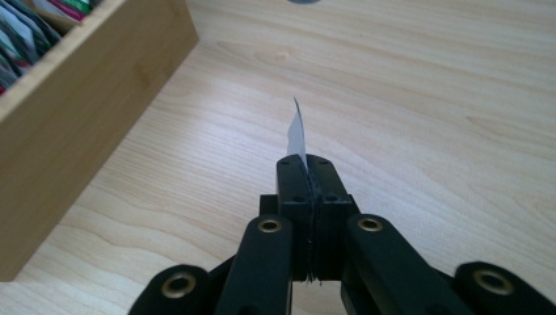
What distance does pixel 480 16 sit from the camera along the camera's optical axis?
26.2cm

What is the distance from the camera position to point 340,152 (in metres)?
0.207

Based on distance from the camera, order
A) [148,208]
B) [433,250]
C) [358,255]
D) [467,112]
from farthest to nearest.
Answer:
[467,112]
[148,208]
[433,250]
[358,255]

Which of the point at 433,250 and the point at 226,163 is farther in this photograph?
the point at 226,163

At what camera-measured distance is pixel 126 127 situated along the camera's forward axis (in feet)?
0.726

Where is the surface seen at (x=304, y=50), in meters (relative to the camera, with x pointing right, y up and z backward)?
(0.024, 0.095, -0.254)

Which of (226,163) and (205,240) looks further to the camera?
(226,163)

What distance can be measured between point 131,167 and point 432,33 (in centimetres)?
27.8

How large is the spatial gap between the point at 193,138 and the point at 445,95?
201mm

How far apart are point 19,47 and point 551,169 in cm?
33.6

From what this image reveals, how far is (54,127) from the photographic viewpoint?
169 mm

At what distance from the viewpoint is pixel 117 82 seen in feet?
0.650

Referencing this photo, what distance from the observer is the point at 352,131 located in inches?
8.45

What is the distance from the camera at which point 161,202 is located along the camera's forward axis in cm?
19.7

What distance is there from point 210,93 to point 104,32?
0.276ft

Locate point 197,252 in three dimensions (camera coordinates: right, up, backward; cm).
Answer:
(-5.1, -6.1, -18.1)

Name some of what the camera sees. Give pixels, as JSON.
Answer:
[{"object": "thin pale tea packet", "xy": [297, 131]}]

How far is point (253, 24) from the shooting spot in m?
0.271
